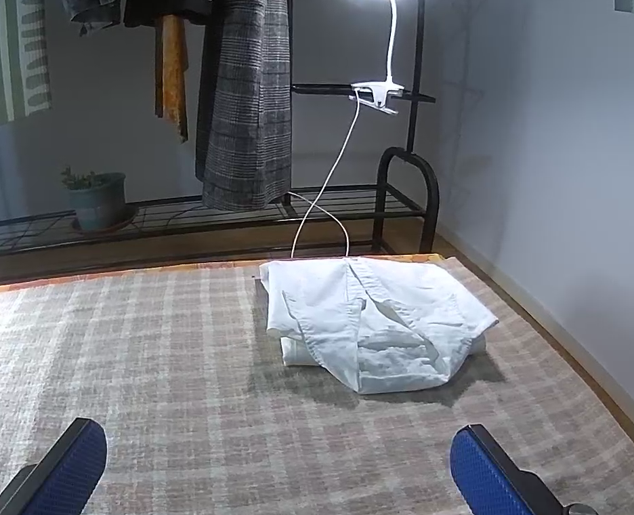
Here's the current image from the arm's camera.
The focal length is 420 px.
more distant: point 404,438 or point 511,3: point 511,3
measured depth of point 403,55: 1321 mm
estimated depth of point 63,509: 66 mm
3D distance between point 7,448 and point 533,1: 1462 mm
line length point 403,55 to point 459,312: 1141 mm
more distant of point 7,448 / point 533,1: point 533,1
